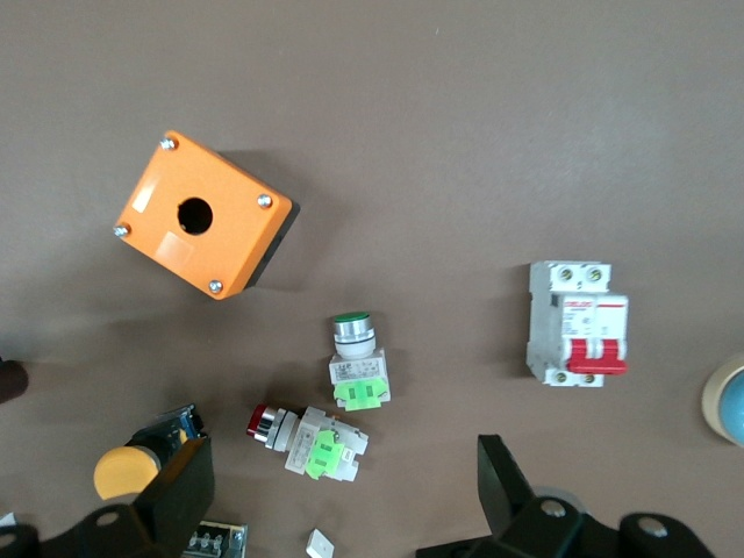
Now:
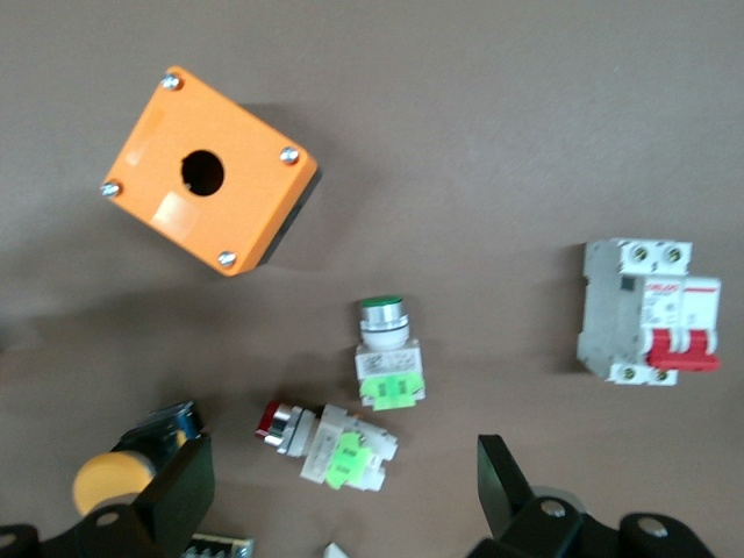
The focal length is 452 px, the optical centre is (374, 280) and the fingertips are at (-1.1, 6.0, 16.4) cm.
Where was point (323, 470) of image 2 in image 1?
[304, 463]
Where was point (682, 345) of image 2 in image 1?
[597, 353]
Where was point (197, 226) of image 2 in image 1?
[191, 259]
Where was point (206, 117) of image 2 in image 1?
[196, 172]
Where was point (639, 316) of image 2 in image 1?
[561, 328]
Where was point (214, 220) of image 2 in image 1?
[205, 254]
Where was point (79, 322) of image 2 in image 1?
[97, 338]
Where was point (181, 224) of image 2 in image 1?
[178, 258]
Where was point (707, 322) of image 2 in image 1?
[618, 333]
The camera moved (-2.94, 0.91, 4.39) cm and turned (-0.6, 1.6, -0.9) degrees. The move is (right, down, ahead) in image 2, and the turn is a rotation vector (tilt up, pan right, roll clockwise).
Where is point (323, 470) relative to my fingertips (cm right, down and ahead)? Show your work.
In image 1: (304, 463)
Lens distortion: small
Corrected for the turn = (304, 463) rotated by (0.6, -1.6, 0.9) degrees = (288, 457)
Disparity in x = 288 − 323 = -35 px
Pixels from centre = 288 − 374 = -86 px
Depth = (focal length × move right − pixels from centre × move ahead) ÷ disparity = (452 × (-2.94) − (-86) × 4.39) ÷ (-35) = (-1328.88 − (-377.54)) ÷ (-35) = -951.34 ÷ (-35) = 27.2 cm
Right of the camera = (x − centre x) × depth ÷ focal length = (323 − 374) × 27.2 ÷ 452 = -3.1 cm
Down from the camera = (y − centre y) × depth ÷ focal length = (470 − 280) × 27.2 ÷ 452 = 11.4 cm
From the fingertips = (right, down, depth) − fingertips = (-3.1, 11.4, 27.2) − (-1.1, 6.0, 16.4) = (-2.0, 5.4, 10.8) cm
Is that point where the fingertips would close? no
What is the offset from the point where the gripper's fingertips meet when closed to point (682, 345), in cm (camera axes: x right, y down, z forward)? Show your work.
In image 1: (597, 353)
Lens distortion: small
Corrected for the turn = (597, 353) rotated by (0.6, -1.6, 0.9) degrees = (580, 351)
Disparity in x = 580 − 682 = -102 px
Pixels from centre = 580 − 374 = 206 px
Depth = (focal length × move right − pixels from centre × move ahead) ÷ disparity = (452 × (-2.94) − 206 × 4.39) ÷ (-102) = (-1328.88 − 904.34) ÷ (-102) = -2233.22 ÷ (-102) = 21.9 cm
Right of the camera ≈ 15.1 cm
Down from the camera ≈ 3.2 cm
From the fingertips = (right, down, depth) − fingertips = (15.1, 3.2, 21.9) − (-1.1, 6.0, 16.4) = (16.2, -2.8, 5.5) cm
Is that point where the fingertips would close? no
